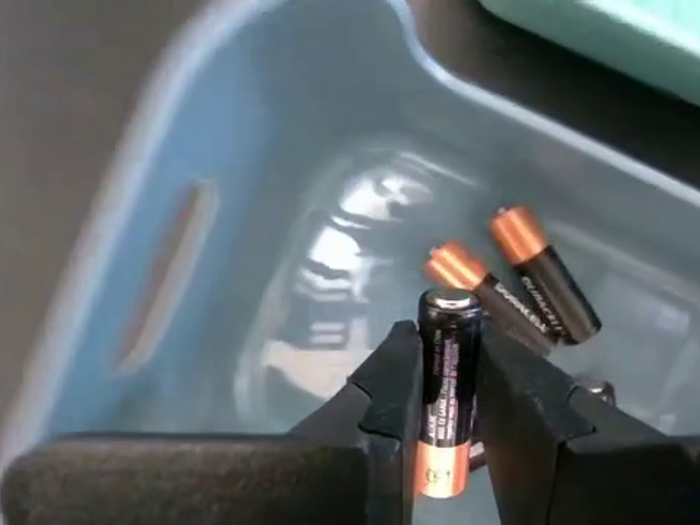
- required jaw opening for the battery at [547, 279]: 0.6 in
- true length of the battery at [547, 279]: 2.0 in
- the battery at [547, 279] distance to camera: 5.9 in
